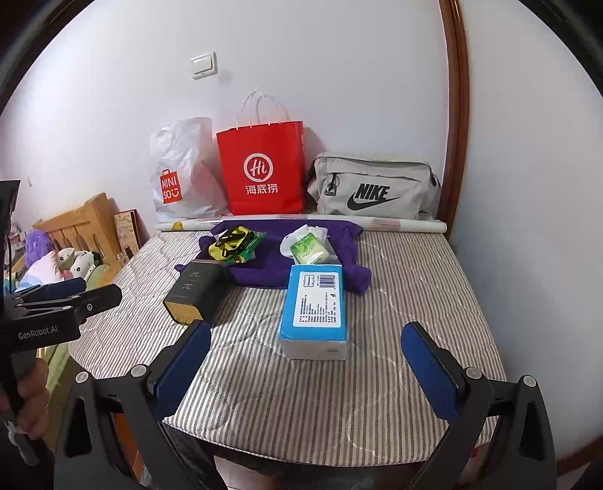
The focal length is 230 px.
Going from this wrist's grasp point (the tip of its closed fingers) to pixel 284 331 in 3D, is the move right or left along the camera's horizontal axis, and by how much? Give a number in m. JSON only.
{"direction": "left", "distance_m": 0.030}

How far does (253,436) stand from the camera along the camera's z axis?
0.23 m

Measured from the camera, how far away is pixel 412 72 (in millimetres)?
492

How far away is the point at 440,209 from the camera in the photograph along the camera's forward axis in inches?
28.93

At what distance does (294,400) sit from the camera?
272 millimetres

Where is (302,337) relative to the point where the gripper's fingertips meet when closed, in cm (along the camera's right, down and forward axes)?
(-0.7, 6.9, 16.0)

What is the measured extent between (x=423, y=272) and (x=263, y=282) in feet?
1.12

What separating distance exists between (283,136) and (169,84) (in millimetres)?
513

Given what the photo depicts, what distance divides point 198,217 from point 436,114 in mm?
832

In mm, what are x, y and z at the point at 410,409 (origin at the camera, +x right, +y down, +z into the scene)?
(142, 208, 242)

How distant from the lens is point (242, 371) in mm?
309

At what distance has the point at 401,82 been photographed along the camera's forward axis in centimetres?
52.0

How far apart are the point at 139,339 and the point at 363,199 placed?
0.62 meters

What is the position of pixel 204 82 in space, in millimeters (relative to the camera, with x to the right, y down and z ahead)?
(-337, -575, 550)

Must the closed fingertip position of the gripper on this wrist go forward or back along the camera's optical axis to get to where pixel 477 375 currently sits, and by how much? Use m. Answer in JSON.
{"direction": "back", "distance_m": 0.067}

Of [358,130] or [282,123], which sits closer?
[282,123]

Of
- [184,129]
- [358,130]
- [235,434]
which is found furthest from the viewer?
[358,130]

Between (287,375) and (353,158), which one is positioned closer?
(287,375)

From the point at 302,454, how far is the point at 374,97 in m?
0.84

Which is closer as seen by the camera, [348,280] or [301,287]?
[301,287]

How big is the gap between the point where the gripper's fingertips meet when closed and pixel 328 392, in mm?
214

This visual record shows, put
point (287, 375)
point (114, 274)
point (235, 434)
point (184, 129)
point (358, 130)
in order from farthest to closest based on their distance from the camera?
point (114, 274), point (358, 130), point (184, 129), point (287, 375), point (235, 434)

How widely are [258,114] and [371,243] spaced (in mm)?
521

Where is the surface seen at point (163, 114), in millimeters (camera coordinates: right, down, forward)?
(-520, -516, 609)

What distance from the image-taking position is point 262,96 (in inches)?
23.13

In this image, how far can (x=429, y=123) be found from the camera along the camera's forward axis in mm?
584

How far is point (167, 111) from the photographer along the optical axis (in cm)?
60.2
